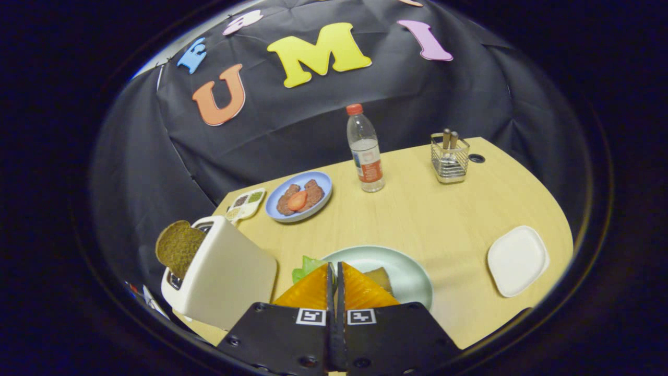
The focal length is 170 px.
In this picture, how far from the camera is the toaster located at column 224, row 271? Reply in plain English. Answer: The z-distance from the camera to the toaster located at column 224, row 271 is 16.2 centimeters.
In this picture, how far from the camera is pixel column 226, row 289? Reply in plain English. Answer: The z-distance from the camera to pixel column 226, row 289 is 14.7 centimeters.
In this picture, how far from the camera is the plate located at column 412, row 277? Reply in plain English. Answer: The z-distance from the camera to the plate located at column 412, row 277 is 20.0 centimeters.
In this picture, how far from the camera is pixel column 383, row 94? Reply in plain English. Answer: The z-distance from the camera to pixel column 383, row 94 is 54.2 centimeters.
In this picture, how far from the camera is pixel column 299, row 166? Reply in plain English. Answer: The z-distance from the camera to pixel column 299, row 166 is 75.6 centimeters.
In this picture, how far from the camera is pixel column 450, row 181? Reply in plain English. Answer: The z-distance from the camera to pixel column 450, row 181 is 35.0 centimeters.
